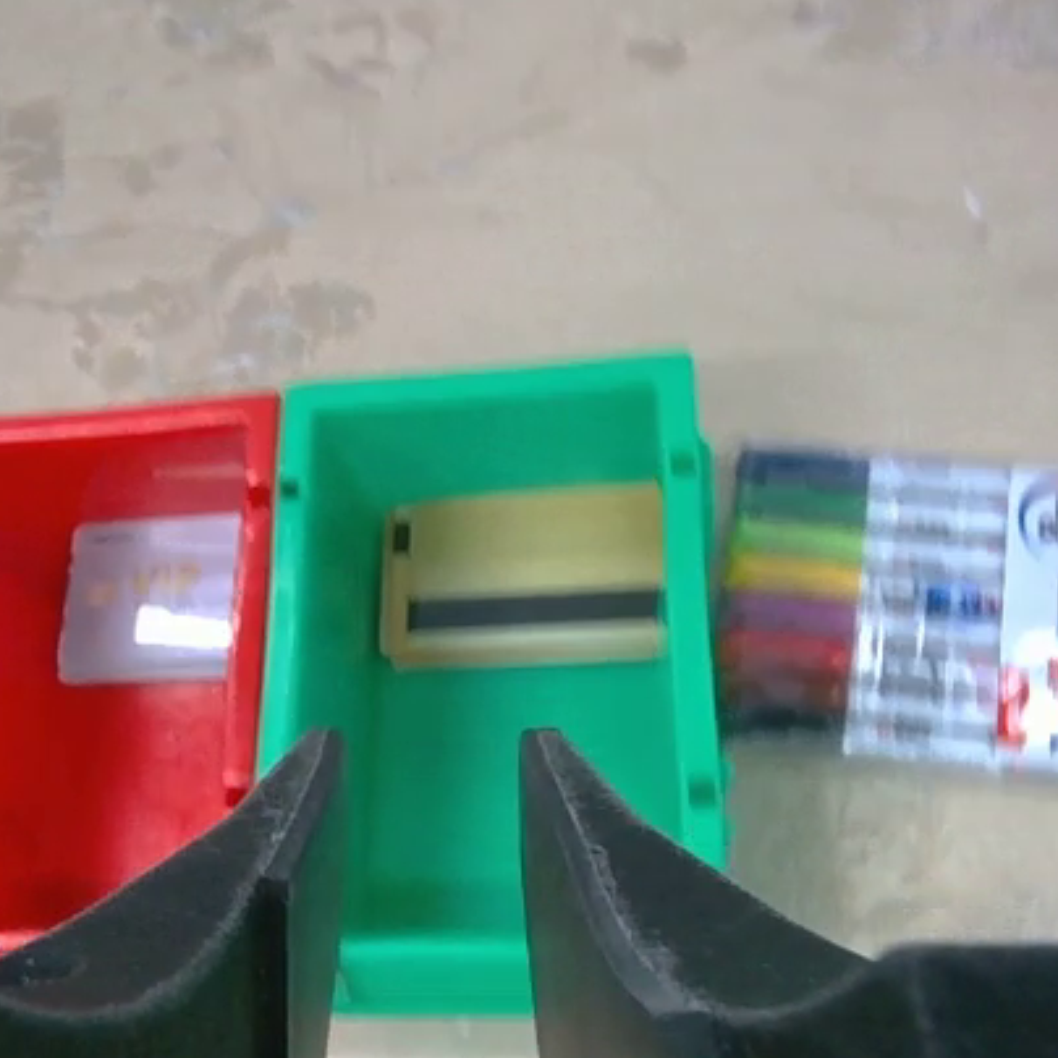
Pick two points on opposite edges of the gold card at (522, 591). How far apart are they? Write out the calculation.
Physical span ≈ 5.8 cm
Opposite edges: (518, 490), (525, 666)
Span in pixels = sqrt((525 - 518)^2 + (666 - 490)^2) = 176 px
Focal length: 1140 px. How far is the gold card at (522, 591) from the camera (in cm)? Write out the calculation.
Depth = focal length * physical span / span in pixels = 1140 * 5.8 / 176 = 37.6 cm
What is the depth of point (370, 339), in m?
0.432
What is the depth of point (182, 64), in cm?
49.6
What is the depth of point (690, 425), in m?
0.307
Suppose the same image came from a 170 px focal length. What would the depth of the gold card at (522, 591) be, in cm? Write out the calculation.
Depth = focal length * physical span / span in pixels = 170 * 5.8 / 176 = 5.6 cm
